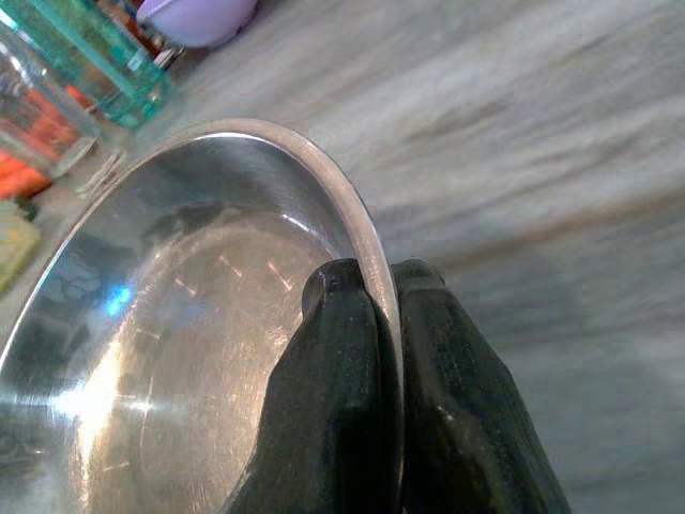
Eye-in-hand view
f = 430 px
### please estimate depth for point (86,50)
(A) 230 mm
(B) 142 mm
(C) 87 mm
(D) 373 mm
(D) 373 mm

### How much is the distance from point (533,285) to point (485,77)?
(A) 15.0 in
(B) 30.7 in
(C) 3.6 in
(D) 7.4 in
(C) 3.6 in

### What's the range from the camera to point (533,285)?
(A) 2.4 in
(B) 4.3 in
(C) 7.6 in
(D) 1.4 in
(B) 4.3 in

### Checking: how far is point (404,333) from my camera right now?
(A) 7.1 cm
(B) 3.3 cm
(A) 7.1 cm

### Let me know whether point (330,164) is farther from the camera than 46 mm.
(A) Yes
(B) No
(A) Yes

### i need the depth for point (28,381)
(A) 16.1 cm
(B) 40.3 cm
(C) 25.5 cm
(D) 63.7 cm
(A) 16.1 cm

